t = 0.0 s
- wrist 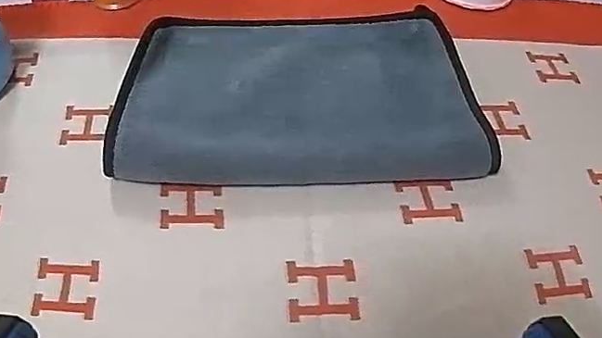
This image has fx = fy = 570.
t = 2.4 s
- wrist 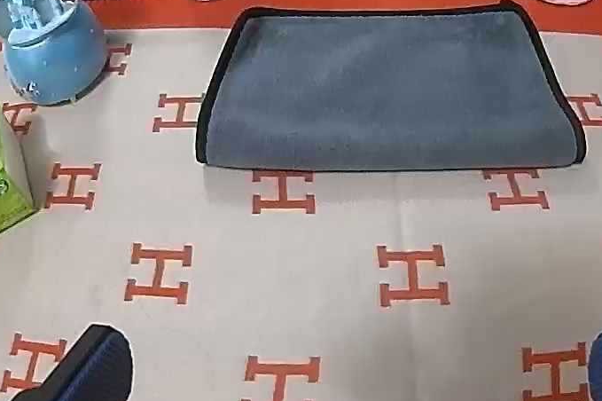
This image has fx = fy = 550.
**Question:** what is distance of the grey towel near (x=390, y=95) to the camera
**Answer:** 43.6 cm

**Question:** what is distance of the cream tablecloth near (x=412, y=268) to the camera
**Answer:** 36.0 cm

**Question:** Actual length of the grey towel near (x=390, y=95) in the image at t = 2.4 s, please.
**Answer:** 29.5 cm

